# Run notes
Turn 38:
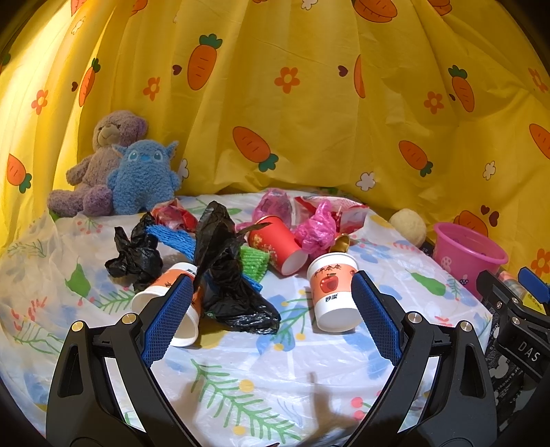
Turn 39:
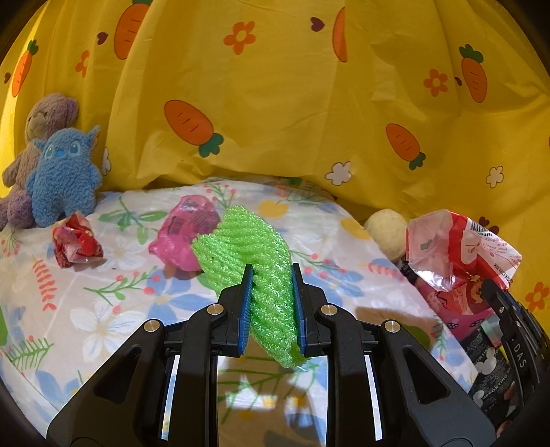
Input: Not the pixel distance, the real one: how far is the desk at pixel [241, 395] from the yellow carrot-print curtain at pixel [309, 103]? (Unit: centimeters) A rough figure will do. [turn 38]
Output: roughly 59 centimeters
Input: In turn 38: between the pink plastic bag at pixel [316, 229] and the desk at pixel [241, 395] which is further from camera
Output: The pink plastic bag.
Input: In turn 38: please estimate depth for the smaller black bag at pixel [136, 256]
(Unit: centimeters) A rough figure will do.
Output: About 23 centimeters.
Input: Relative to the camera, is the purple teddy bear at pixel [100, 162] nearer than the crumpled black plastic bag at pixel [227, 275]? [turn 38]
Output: no
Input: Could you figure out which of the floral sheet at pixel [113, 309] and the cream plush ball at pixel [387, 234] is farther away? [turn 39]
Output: Farther: the cream plush ball
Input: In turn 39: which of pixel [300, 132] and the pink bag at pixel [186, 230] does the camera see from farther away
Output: It's pixel [300, 132].
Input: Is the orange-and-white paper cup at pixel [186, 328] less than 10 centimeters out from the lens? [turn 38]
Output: no
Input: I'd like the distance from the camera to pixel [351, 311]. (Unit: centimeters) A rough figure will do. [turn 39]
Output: About 25 centimeters.
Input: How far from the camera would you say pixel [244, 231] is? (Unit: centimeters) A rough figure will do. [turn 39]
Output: Close to 14 centimeters.
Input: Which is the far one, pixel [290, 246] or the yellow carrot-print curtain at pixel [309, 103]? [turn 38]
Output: The yellow carrot-print curtain at pixel [309, 103] is more distant.
